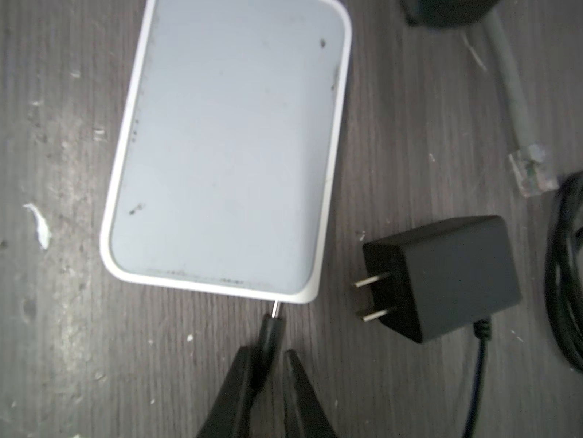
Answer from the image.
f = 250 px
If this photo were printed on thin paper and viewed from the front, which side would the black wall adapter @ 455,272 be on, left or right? right
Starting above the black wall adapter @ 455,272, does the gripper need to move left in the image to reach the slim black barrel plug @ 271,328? yes
